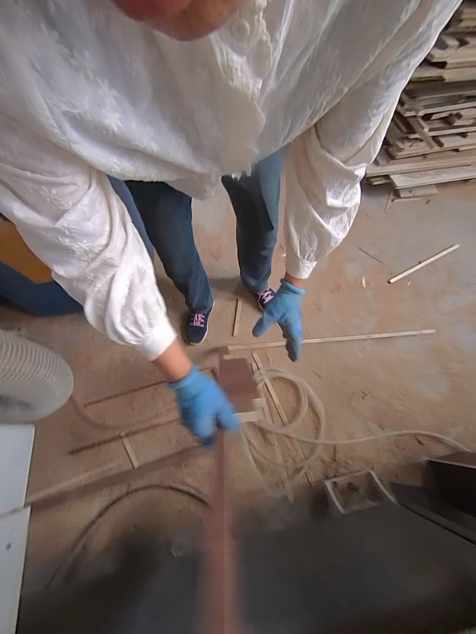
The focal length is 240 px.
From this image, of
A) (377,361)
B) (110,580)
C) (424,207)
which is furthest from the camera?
(424,207)

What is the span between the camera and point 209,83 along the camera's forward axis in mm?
185

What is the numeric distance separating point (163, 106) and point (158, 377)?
0.967 meters

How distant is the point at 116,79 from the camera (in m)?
0.174

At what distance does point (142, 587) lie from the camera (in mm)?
778

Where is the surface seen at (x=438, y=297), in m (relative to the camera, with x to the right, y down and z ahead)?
(1.057, -0.103, 1.242)

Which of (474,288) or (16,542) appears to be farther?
(474,288)

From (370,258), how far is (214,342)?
1.006 metres

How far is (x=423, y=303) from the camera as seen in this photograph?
1236 millimetres

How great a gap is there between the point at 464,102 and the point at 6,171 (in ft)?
6.633

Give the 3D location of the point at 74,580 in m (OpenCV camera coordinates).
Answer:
(-0.520, 0.838, 0.750)

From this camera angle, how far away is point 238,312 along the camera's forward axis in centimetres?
115.3

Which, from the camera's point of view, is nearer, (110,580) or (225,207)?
(110,580)

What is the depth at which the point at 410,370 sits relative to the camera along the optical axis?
3.416 feet

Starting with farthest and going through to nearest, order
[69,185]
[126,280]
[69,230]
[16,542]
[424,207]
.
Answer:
[424,207] → [16,542] → [126,280] → [69,230] → [69,185]

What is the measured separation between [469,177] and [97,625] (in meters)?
2.778

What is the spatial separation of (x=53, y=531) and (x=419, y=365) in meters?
1.541

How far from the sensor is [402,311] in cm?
120.2

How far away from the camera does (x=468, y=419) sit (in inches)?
38.74

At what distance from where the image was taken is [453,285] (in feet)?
4.154

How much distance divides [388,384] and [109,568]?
1239 mm

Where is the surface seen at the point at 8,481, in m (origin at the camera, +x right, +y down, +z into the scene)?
(-0.429, 0.307, 0.440)

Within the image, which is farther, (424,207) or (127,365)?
(424,207)
